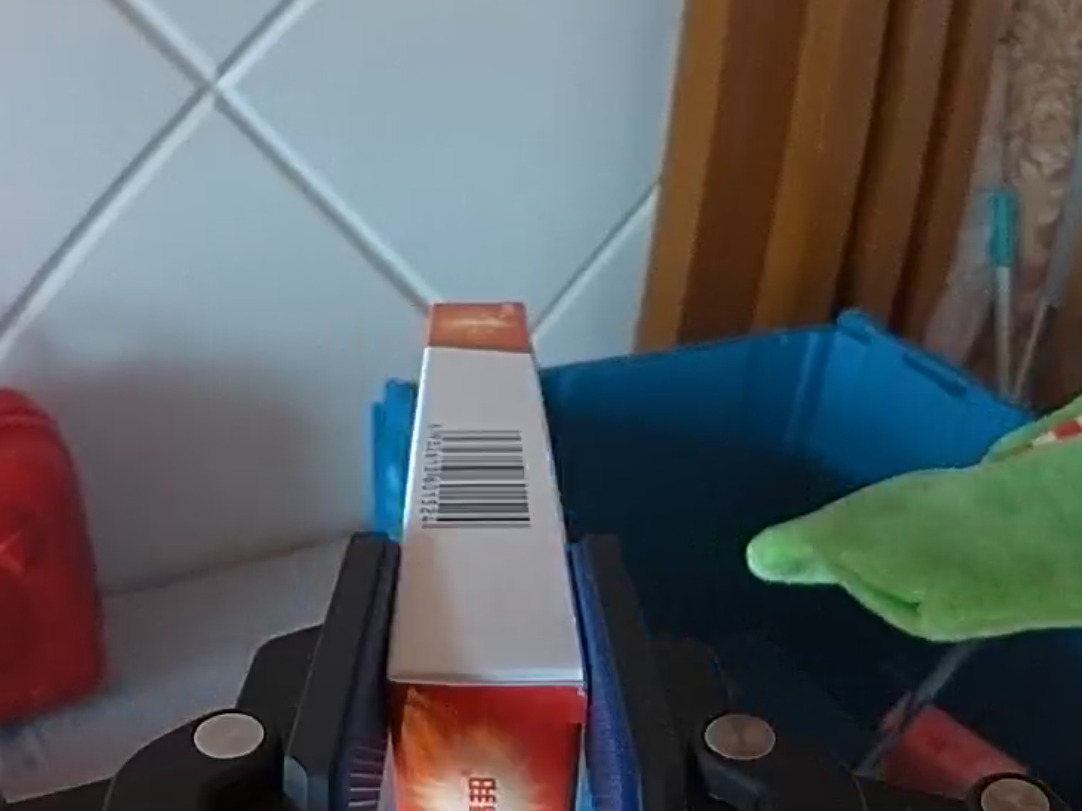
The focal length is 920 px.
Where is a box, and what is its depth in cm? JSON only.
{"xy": [484, 631], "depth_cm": 10.4}
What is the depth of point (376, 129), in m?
0.762
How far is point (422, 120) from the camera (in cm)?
78.4
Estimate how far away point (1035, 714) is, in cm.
52.7
